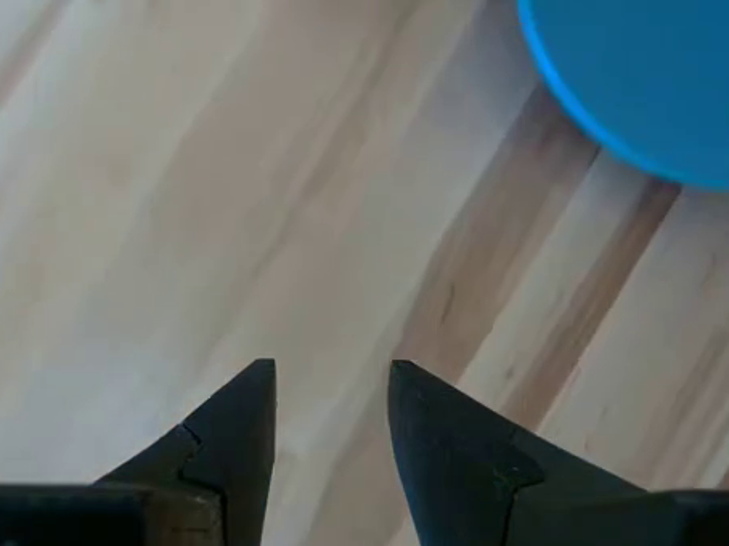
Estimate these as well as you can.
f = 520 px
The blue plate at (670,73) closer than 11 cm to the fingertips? no
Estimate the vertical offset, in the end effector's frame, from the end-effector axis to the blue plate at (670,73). 7.1 cm up
